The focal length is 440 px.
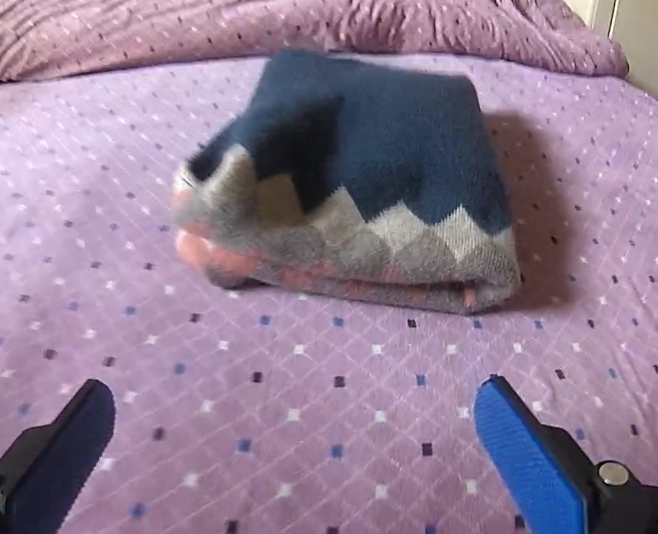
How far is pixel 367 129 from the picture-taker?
1.141ft

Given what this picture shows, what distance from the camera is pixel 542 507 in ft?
0.248

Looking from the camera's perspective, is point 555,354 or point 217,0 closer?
point 555,354

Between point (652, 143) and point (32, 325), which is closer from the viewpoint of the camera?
point (32, 325)

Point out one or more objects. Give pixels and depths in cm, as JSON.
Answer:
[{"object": "purple diamond-print bedspread", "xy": [220, 497], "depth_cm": 21.3}]

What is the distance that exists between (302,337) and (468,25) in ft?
2.330

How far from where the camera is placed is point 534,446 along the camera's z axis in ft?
0.280

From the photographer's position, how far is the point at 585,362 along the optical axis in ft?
0.938

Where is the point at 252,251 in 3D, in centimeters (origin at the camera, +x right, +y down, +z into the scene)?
(-5.2, -1.0, 30.2)

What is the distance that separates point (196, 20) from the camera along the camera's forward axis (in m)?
0.673

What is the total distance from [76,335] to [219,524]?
179 mm

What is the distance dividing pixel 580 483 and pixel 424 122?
1.088ft

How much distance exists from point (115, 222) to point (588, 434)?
0.431 m

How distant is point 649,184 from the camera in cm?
46.6

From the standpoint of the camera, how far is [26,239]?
1.188ft

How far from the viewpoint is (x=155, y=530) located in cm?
19.4

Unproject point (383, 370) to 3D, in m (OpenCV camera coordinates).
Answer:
(0.036, 0.068, 0.285)

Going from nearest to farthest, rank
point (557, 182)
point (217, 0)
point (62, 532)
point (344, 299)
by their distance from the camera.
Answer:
1. point (62, 532)
2. point (344, 299)
3. point (557, 182)
4. point (217, 0)
